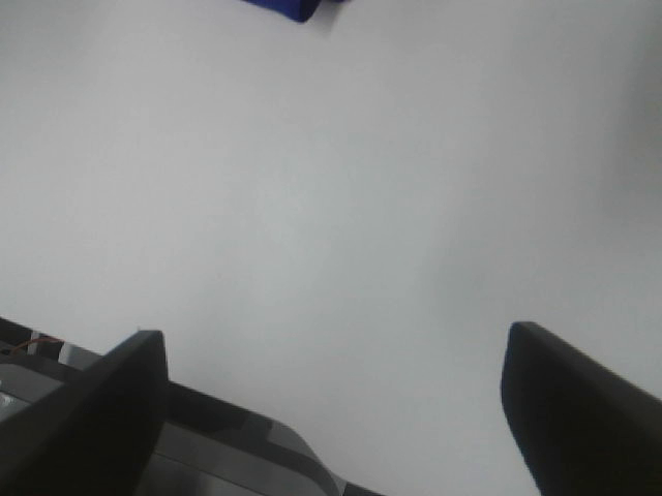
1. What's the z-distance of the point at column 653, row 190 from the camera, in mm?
~336 mm
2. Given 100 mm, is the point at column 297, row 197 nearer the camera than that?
No
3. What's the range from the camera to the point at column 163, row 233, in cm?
~38.7 cm
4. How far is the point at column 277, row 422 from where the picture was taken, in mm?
~388 mm
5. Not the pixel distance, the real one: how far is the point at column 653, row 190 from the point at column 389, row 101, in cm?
~17.9 cm
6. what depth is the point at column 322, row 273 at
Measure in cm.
~37.2 cm
